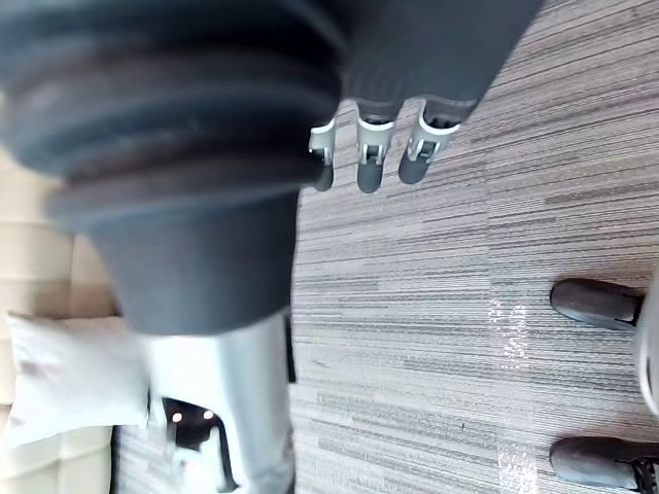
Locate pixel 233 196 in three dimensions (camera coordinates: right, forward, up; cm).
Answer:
(-1.6, 5.7, 1.2)

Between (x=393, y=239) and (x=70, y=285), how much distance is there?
1.182 m

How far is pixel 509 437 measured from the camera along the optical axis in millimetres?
533

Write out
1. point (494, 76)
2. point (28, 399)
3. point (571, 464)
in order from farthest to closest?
point (28, 399) > point (571, 464) > point (494, 76)

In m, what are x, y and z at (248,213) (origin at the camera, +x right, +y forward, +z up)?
(-0.014, 0.061, 0.009)

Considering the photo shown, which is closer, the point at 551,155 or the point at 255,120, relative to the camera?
the point at 255,120

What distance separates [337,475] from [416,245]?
0.558 metres

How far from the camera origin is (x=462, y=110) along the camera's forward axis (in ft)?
0.301

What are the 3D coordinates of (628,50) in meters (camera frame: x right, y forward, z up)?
(0.474, 0.458, 0.323)

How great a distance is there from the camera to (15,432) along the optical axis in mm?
936

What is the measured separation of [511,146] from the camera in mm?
545

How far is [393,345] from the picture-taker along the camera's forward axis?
0.658 meters

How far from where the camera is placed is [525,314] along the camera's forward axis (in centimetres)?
52.8

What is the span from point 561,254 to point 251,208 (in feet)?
1.963

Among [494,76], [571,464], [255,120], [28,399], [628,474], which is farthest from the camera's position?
[28,399]

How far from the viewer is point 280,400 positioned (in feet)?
0.248

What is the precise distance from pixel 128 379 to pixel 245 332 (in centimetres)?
130.0

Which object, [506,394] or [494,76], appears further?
[506,394]

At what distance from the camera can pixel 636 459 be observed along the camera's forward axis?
415 mm

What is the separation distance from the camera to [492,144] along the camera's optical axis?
1.845ft

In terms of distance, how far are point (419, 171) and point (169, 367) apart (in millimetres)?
142

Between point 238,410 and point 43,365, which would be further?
point 43,365

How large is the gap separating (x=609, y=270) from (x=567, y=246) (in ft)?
0.207
